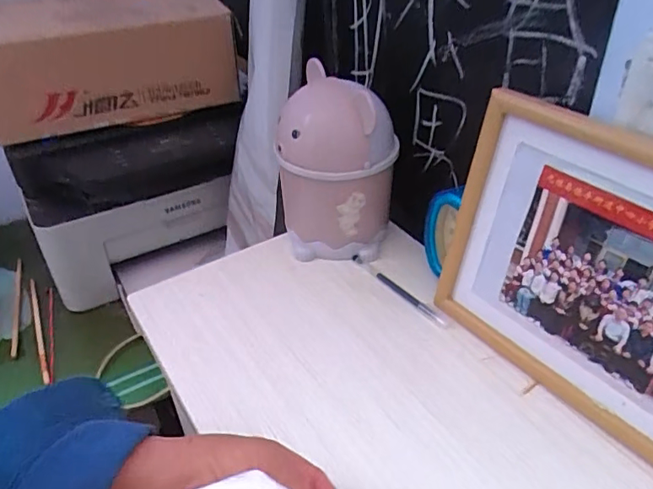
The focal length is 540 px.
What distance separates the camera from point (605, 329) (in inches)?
17.26

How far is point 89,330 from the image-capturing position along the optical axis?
0.801 metres

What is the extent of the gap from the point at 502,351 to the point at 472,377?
0.145 feet

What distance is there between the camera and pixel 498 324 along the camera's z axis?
52.8cm

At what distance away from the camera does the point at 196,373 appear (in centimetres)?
51.9

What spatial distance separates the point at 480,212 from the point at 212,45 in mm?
467

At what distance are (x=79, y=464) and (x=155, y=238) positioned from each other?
54.3 centimetres

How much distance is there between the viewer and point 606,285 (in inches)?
16.90

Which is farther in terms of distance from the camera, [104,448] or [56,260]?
[56,260]

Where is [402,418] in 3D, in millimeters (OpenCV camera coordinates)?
(66, 152, 477)

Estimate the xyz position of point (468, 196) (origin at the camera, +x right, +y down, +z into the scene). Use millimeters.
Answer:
(134, -46, 514)

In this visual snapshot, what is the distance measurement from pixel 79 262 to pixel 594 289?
0.680m

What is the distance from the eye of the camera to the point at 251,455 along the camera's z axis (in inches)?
13.31

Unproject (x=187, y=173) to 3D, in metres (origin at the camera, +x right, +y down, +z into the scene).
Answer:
(-0.200, -0.103, 0.783)

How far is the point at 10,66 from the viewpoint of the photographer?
67.3 cm

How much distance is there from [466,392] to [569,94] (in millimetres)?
273

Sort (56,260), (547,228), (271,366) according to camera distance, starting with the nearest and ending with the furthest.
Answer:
(547,228) → (271,366) → (56,260)

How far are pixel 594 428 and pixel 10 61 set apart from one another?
75.8 centimetres

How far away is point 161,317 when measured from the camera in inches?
22.69

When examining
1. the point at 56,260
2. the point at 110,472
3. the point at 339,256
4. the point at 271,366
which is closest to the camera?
the point at 110,472

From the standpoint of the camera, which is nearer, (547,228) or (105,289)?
(547,228)

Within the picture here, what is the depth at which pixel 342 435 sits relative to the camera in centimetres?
45.9

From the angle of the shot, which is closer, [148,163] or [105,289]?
[148,163]
